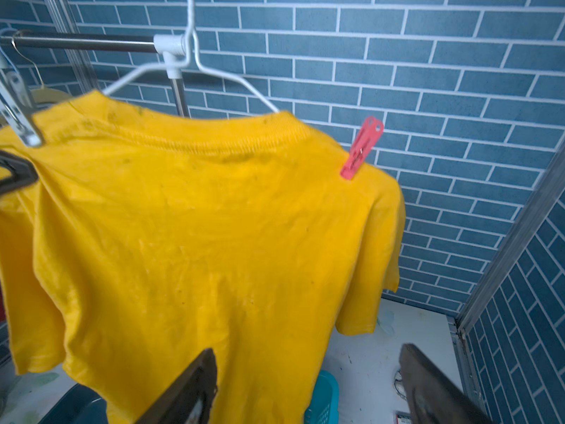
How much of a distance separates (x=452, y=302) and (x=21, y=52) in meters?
1.32

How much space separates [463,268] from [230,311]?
67.8 cm

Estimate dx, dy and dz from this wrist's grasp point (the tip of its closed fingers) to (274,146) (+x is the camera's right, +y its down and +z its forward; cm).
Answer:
(-1.5, -11.1, 13.4)

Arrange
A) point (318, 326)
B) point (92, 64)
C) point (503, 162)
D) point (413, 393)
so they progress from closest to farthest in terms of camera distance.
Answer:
point (413, 393) < point (318, 326) < point (503, 162) < point (92, 64)

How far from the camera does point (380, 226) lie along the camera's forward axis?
23.8 cm

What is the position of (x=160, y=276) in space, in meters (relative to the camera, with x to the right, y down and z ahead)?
(-0.131, 0.067, 0.271)

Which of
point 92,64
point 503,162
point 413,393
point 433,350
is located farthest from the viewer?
point 92,64

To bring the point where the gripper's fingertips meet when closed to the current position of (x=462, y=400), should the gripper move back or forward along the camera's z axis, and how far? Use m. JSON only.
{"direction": "back", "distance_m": 0.034}

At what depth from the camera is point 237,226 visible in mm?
257

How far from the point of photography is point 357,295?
276 millimetres

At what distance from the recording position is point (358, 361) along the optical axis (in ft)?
2.01

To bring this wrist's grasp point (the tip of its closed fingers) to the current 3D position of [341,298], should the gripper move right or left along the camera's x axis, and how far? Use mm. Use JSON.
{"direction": "right", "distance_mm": 57}

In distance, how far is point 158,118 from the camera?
23.3 cm

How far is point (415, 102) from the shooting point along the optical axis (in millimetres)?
497

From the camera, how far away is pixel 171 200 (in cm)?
25.0

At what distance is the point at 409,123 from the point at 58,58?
0.92 metres

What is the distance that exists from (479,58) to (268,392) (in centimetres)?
63.3

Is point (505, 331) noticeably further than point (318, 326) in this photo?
Yes

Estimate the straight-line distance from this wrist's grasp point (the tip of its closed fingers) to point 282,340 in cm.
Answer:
21.4

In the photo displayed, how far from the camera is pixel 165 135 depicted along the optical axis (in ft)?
0.76

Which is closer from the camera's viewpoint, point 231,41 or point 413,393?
point 413,393

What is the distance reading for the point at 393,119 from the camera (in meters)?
0.53

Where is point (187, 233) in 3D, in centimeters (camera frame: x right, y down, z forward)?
(-9.8, 2.2, 26.0)

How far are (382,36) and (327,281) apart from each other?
18.56 inches

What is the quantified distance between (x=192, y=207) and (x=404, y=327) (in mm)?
724

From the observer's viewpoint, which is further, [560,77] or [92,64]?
[92,64]

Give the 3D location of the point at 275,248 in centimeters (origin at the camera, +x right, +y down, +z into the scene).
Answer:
(-0.6, 3.8, 26.2)
